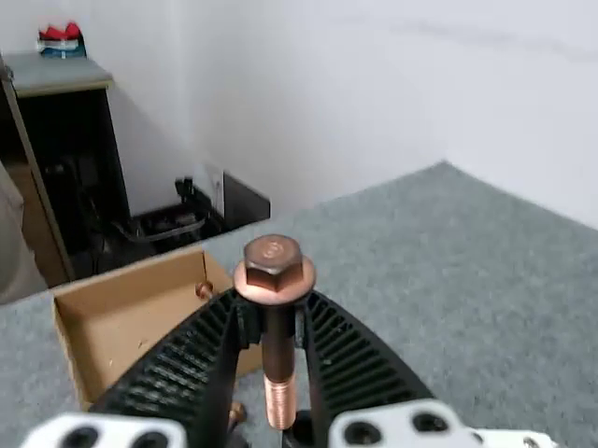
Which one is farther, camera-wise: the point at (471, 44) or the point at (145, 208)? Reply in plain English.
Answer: It would be the point at (145, 208).
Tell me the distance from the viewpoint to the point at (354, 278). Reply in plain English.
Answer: It's about 516 mm away.
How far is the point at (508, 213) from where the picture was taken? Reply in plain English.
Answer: Somewhere near 592 mm.
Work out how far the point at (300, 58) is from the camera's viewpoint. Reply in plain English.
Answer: Maybe 1005 mm.
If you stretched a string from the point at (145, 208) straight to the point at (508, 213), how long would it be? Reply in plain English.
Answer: Roughly 1487 mm.
